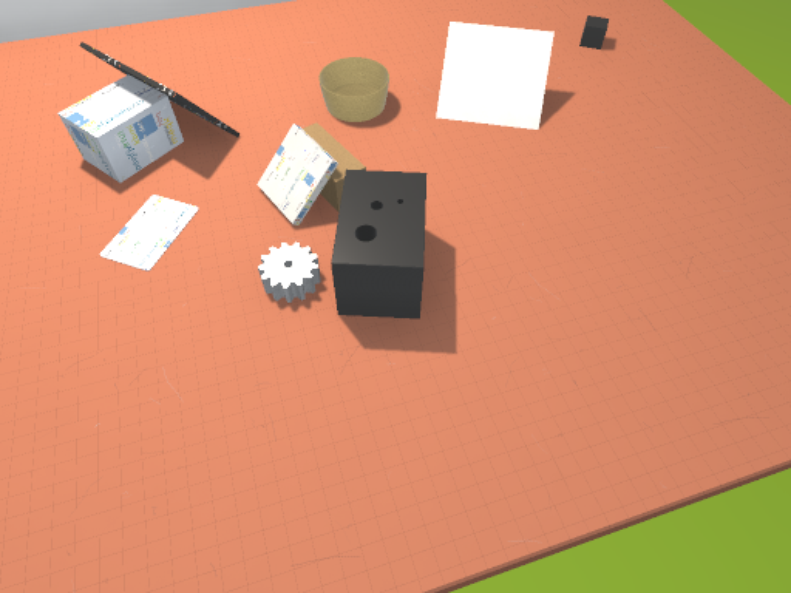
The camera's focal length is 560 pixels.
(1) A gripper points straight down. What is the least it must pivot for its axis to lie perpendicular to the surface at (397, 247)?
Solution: Roughly 0 degrees.
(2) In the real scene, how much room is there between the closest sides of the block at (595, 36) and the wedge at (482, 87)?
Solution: Roughly 12 cm.
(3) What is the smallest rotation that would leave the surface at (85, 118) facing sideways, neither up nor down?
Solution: Roughly 89 degrees.
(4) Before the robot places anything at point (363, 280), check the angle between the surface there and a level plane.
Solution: Roughly 90 degrees.
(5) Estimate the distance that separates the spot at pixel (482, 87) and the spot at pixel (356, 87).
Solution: Roughly 15 cm.
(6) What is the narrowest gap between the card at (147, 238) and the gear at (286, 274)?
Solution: Roughly 10 cm.
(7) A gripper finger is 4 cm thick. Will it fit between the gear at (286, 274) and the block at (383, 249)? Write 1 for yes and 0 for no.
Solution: 0
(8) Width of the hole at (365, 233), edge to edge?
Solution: Roughly 2 cm.
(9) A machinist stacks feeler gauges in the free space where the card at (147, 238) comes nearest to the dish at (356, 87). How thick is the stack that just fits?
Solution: Roughly 19 cm.
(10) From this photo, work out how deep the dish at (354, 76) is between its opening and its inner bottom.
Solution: Roughly 3 cm.
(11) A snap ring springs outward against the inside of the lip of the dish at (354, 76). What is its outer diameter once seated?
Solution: Roughly 8 cm.
